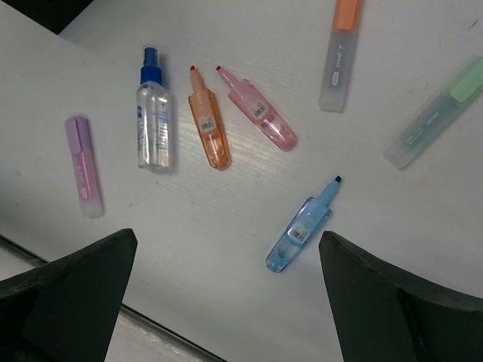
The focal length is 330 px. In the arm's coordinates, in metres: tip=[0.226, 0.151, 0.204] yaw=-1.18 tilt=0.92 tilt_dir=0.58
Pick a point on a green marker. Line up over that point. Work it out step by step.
Green marker: at (477, 76)
Where the gripper would land: (278, 219)
Error right in the picture ≈ 0.175 m
Error up in the picture ≈ 0.128 m
Picture right, in the arm's axes = (cos(yaw), sin(yaw)) = (cos(-1.18), sin(-1.18)) = (0.381, -0.925)
Picture up, in the arm's axes = (-sin(yaw), cos(yaw)) = (0.925, 0.381)
Move = error right × picture right + error up × picture up = 0.175 × (0.381, -0.925) + 0.128 × (0.925, 0.381) = (0.185, -0.113) m
New position = tip + move = (0.226, 0.151) + (0.185, -0.113) = (0.411, 0.038) m
Distance to move = √(0.185² + (-0.113)²) = 0.217 m
Already lined up (within 0.02 m)? 0.217 ≥ 0.02, so no
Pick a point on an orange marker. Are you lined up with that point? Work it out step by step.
Orange marker: at (202, 101)
Where the gripper would land: (278, 219)
Error right in the picture ≈ -0.077 m
Error up in the picture ≈ 0.123 m
Picture right, in the arm's axes = (cos(yaw), sin(yaw)) = (cos(-1.18), sin(-1.18)) = (0.381, -0.925)
Picture up, in the arm's axes = (-sin(yaw), cos(yaw)) = (0.925, 0.381)
Move = error right × picture right + error up × picture up = -0.077 × (0.381, -0.925) + 0.123 × (0.925, 0.381) = (0.084, 0.118) m
New position = tip + move = (0.226, 0.151) + (0.084, 0.118) = (0.310, 0.269) m
Distance to move = √(0.084² + 0.118²) = 0.145 m
Lined up (within 0.02 m)? 0.145 ≥ 0.02, so no
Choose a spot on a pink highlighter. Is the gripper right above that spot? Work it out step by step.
Pink highlighter: at (244, 95)
Where the gripper would land: (278, 219)
Error right in the picture ≈ -0.033 m
Error up in the picture ≈ 0.126 m
Picture right, in the arm's axes = (cos(yaw), sin(yaw)) = (cos(-1.18), sin(-1.18)) = (0.381, -0.925)
Picture up, in the arm's axes = (-sin(yaw), cos(yaw)) = (0.925, 0.381)
Move = error right × picture right + error up × picture up = -0.033 × (0.381, -0.925) + 0.126 × (0.925, 0.381) = (0.104, 0.079) m
New position = tip + move = (0.226, 0.151) + (0.104, 0.079) = (0.330, 0.230) m
Distance to move = √(0.104² + 0.079²) = 0.131 m
Lined up (within 0.02 m)? 0.131 ≥ 0.02, so no
